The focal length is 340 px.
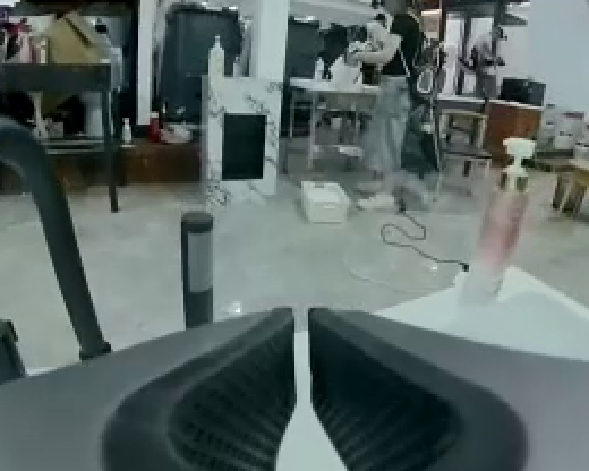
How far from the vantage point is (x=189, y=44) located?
2.108 metres

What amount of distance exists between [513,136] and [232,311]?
3.574m

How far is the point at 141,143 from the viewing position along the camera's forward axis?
85.26 inches

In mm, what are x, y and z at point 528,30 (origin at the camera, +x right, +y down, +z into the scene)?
(3948, -3152, 4262)

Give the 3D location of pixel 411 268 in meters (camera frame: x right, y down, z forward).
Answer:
(0.578, 0.177, 1.691)

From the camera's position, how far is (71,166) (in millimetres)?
2017

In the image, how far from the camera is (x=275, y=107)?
1.944 metres

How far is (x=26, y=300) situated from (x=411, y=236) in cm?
191.6

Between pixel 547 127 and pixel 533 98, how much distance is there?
531mm

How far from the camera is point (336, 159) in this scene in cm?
299.2

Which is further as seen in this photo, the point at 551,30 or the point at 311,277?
the point at 551,30

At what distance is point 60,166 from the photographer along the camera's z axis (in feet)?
6.491

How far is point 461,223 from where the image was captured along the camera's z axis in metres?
2.183

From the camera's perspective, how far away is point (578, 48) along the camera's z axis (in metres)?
3.757

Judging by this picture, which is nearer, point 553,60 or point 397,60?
point 397,60

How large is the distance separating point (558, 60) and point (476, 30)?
1559mm

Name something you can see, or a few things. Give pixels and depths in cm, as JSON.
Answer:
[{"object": "pink bottle", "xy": [501, 216], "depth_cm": 44.1}]

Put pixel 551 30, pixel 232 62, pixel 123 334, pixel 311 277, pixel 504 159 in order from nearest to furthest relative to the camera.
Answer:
1. pixel 123 334
2. pixel 311 277
3. pixel 232 62
4. pixel 504 159
5. pixel 551 30
